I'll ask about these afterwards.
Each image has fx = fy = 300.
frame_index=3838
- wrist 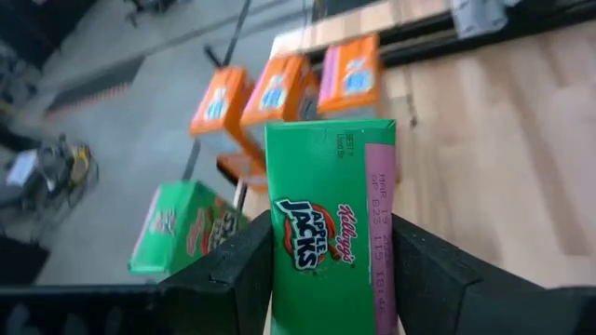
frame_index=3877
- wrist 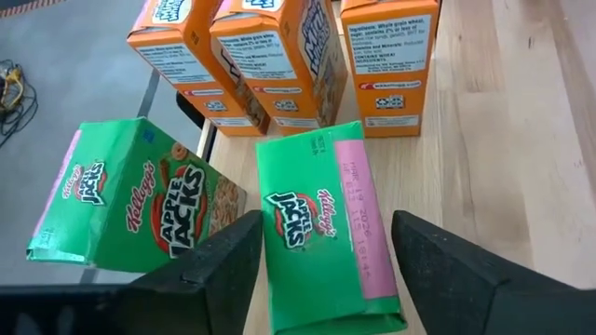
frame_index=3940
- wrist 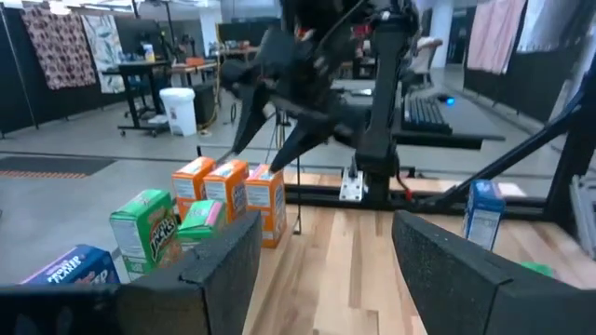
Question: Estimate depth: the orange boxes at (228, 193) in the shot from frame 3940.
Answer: 479 mm.

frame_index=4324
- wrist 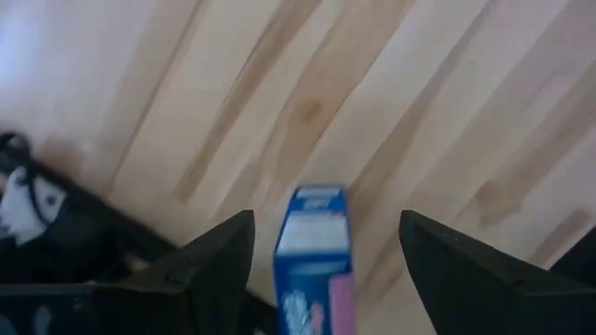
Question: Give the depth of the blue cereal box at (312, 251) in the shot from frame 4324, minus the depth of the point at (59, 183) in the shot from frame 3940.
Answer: -2745 mm.

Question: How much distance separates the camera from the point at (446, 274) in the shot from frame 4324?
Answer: 78 mm.

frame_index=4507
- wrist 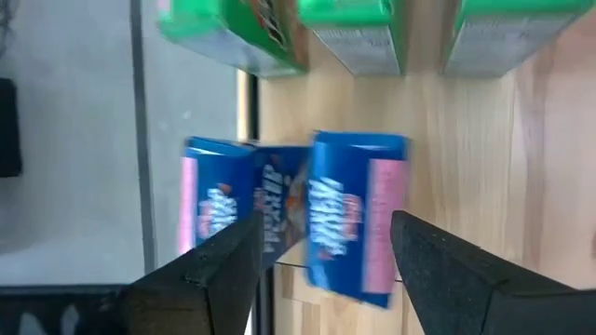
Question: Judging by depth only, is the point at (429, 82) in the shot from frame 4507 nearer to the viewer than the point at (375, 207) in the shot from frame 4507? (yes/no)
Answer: No.

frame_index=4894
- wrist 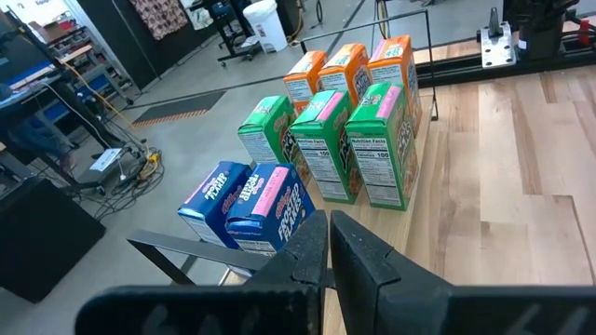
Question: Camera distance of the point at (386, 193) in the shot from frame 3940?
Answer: 672 mm.

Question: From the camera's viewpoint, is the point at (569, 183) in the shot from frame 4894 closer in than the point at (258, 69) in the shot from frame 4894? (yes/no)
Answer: Yes.

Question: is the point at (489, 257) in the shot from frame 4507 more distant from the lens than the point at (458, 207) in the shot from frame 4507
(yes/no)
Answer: No.

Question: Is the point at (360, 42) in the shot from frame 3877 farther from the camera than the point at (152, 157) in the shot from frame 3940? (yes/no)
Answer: No.

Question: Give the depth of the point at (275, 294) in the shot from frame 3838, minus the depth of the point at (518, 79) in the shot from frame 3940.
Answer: -4427 mm.

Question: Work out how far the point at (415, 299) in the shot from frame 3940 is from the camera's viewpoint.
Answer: 90 mm.

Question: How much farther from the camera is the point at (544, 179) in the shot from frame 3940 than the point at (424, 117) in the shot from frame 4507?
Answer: 2475 mm.

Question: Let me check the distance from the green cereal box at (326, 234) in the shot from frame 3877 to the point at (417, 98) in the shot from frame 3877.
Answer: 123 mm.

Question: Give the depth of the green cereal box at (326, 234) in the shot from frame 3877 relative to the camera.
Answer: 102 mm.

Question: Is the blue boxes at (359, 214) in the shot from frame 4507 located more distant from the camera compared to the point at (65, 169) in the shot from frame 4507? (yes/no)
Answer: No.

